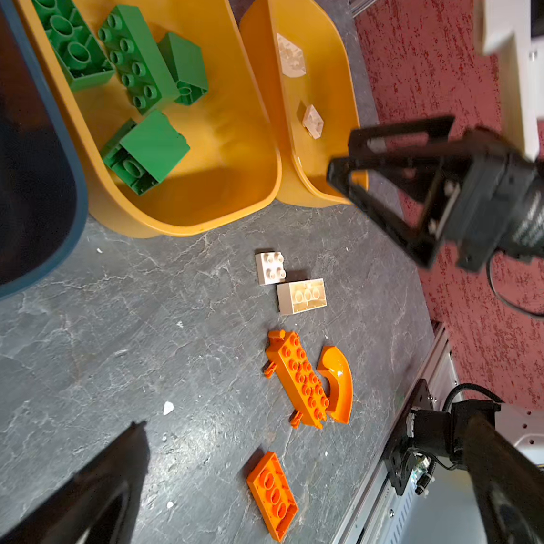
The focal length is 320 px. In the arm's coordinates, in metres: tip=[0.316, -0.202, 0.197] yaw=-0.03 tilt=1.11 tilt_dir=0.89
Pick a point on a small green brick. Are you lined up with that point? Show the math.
Small green brick: at (181, 52)
Where the gripper would land if it went straight down: (84, 403)
Gap right in the picture ≈ 0.008 m
Gap up in the picture ≈ 0.255 m
Picture right, in the arm's axes = (cos(yaw), sin(yaw)) = (cos(-0.03), sin(-0.03)) = (1.000, -0.030)
Picture up, in the arm's axes = (-sin(yaw), cos(yaw)) = (0.030, 1.000)
Move = gap right × picture right + gap up × picture up = 0.008 × (1.000, -0.030) + 0.255 × (0.030, 1.000) = (0.016, 0.255) m
Goal = tip + move = (0.316, -0.202) + (0.016, 0.255) = (0.332, 0.053) m
Distance to move = √(0.016² + 0.255²) = 0.256 m
Lined up (within 0.02 m)? 0.256 ≥ 0.02, so no
